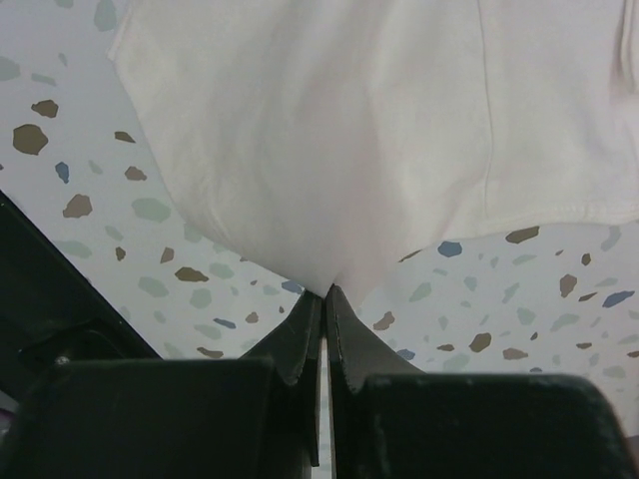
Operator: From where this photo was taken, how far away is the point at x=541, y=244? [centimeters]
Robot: 25.0 centimeters
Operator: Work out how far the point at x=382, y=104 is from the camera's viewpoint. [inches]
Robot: 7.6 inches
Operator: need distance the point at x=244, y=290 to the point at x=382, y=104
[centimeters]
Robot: 14.6 centimeters
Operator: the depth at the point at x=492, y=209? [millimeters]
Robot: 228 millimeters
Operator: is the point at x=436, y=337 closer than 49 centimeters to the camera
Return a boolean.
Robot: true
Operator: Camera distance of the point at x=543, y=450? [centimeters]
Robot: 3.0 centimeters
